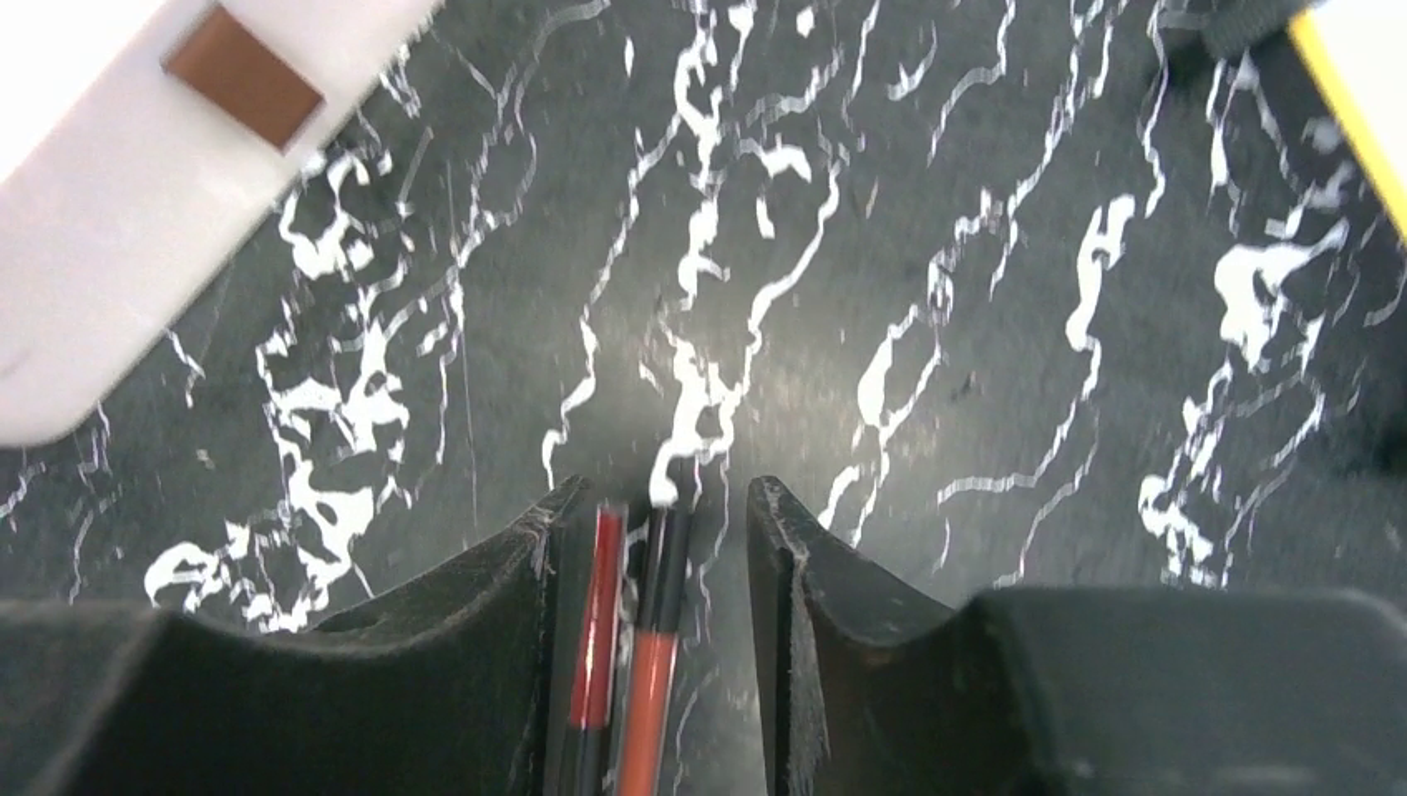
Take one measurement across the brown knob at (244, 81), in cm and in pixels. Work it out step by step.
Actual size ~ 1.9 cm
Endpoints: (221, 108), (271, 51)
Size in pixels = sqrt((271 - 221)**2 + (108 - 51)**2) = 76 px
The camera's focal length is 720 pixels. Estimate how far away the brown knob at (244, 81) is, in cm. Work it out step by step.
Depth = focal length * actual size / size in pixels = 720 * 1.9 / 76 = 18.0 cm
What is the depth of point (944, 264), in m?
0.235
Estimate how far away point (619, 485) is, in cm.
22.8
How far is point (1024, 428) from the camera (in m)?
0.233
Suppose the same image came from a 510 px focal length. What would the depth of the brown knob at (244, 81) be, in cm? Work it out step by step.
Depth = focal length * actual size / size in pixels = 510 * 1.9 / 76 = 12.8 cm
